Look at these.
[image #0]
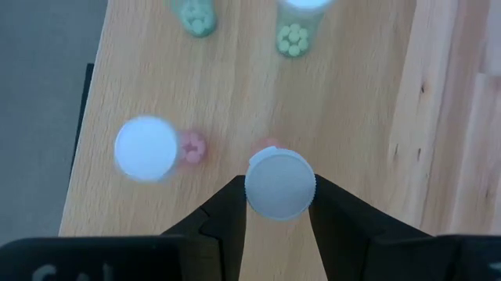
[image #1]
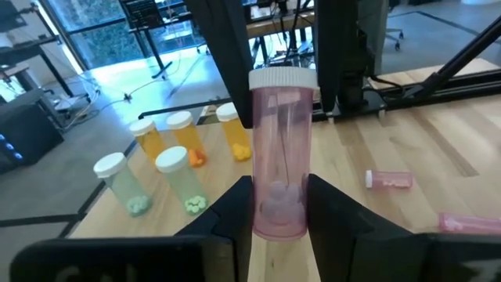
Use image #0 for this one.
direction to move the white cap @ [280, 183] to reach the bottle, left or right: left
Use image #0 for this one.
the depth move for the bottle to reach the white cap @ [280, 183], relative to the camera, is closer
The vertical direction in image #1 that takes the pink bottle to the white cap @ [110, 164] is down.
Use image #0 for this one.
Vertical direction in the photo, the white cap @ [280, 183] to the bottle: up.
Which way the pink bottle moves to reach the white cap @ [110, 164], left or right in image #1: left.
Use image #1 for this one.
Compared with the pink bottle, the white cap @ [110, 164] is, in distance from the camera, farther.
